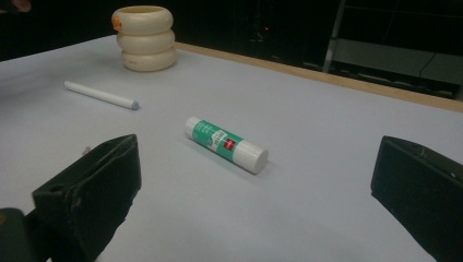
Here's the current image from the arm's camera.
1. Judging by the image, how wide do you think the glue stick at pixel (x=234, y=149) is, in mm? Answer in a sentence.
Side to side, the width of the glue stick at pixel (x=234, y=149) is about 23 mm.
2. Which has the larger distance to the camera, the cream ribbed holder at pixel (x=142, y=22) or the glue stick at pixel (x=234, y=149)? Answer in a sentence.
As for the cream ribbed holder at pixel (x=142, y=22) and the glue stick at pixel (x=234, y=149), the farther away is the cream ribbed holder.
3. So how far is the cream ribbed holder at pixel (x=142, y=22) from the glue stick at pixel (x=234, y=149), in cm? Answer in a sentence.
The distance from the cream ribbed holder at pixel (x=142, y=22) to the glue stick at pixel (x=234, y=149) is 28.4 cm.
